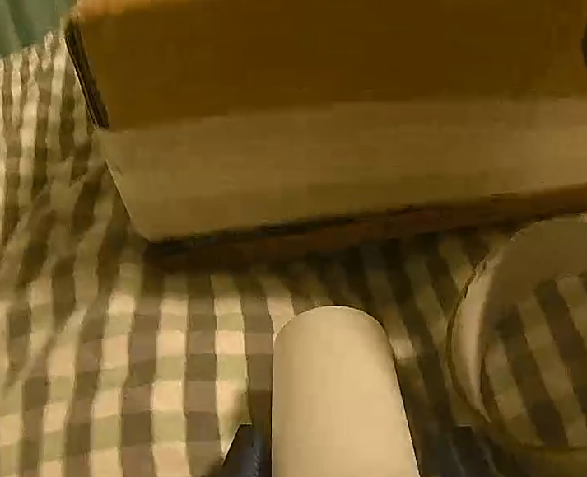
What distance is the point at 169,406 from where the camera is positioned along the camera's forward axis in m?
0.131

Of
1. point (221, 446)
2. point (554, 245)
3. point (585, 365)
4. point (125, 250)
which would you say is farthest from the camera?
point (125, 250)

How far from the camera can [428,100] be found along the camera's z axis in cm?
15.8

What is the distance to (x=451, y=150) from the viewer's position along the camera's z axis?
6.77 inches

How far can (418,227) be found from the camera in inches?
7.78

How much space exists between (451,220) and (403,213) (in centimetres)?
2.1

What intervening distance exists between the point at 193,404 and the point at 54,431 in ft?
0.143

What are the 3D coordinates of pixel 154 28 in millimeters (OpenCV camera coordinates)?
(-42, -62, 137)

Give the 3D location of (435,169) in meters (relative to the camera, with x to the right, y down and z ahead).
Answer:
(0.050, -0.026, 0.177)

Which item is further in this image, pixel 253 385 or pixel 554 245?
pixel 554 245

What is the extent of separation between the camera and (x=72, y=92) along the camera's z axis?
30.4 cm

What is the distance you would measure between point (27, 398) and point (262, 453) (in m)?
0.085

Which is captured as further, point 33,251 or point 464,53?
point 33,251

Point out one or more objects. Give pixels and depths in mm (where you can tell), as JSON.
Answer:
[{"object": "open cardboard box", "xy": [357, 78], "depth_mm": 152}, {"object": "white tape ring", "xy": [571, 358]}]

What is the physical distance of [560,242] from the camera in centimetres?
16.3

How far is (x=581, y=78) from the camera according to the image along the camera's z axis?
155 mm

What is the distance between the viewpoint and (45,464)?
0.121 metres

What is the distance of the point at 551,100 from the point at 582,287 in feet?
0.226
